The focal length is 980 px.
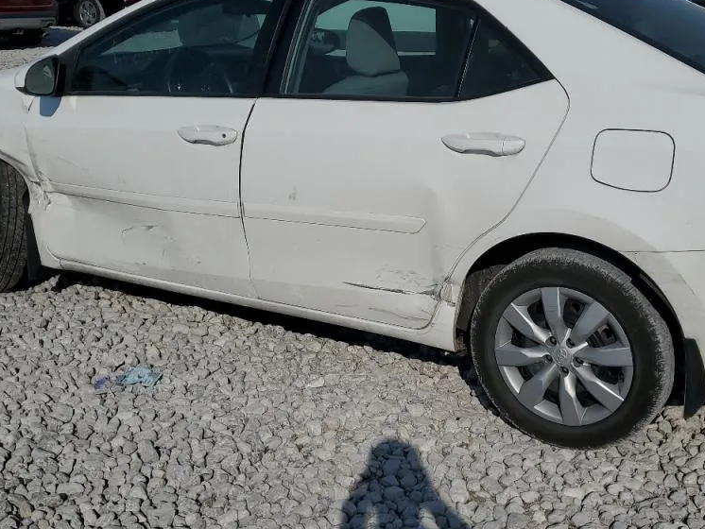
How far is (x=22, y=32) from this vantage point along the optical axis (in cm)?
1454

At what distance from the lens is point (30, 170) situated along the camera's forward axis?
4464 millimetres

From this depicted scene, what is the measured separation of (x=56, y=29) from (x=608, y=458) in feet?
53.1

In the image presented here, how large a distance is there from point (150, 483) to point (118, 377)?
2.83 feet

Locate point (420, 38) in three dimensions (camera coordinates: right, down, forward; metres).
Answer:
(0.25, -0.84, 3.56)

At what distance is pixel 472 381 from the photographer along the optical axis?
13.2 ft

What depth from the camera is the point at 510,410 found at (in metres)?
3.48

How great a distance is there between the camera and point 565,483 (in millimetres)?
3266

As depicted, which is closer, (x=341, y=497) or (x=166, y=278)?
(x=341, y=497)

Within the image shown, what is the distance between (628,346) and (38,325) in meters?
2.75

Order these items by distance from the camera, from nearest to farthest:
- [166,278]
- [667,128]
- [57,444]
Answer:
[667,128] < [57,444] < [166,278]

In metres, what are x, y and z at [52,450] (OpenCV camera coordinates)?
(-1.06, 0.65, 3.54)

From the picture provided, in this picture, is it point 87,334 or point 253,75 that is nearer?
point 253,75

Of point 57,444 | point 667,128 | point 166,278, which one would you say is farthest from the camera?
point 166,278

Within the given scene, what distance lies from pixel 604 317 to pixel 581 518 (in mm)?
636

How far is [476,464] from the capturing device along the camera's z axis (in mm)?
3398

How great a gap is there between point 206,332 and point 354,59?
1516 millimetres

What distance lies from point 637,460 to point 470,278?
85 cm

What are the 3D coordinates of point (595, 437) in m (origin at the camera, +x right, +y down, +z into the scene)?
(0.83, 0.59, 3.33)

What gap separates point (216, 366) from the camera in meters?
4.16

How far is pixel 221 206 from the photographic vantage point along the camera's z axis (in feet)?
12.7

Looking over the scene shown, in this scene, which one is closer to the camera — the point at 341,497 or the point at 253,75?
the point at 341,497

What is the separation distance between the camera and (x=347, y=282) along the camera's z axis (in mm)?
3681
